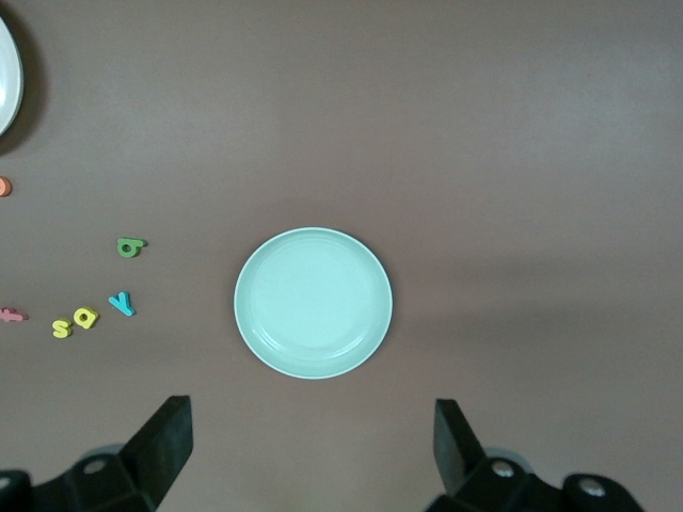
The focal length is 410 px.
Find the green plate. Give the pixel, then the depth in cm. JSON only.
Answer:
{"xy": [314, 302], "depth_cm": 53.9}

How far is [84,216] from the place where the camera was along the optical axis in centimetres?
52.0

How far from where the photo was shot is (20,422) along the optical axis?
57.3 cm

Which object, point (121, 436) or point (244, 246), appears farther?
point (121, 436)

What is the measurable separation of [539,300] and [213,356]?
1.452ft

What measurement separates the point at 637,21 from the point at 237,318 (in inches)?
23.54

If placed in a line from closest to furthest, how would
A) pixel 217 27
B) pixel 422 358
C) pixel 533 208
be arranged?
pixel 217 27 → pixel 533 208 → pixel 422 358

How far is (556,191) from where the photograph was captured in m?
0.520

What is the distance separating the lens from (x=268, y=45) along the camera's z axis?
19.09 inches

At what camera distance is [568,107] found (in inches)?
19.71

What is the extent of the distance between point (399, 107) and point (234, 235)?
0.259m

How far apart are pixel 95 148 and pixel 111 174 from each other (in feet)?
0.116

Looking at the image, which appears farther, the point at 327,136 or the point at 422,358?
the point at 422,358

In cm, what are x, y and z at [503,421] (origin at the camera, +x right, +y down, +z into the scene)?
(22.4, 23.2, 57.8)

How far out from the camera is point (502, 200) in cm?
52.1

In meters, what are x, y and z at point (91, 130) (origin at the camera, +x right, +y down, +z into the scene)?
(-0.310, -0.156, 0.501)

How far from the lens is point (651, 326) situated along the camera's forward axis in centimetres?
55.4

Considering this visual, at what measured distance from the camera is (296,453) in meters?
0.586
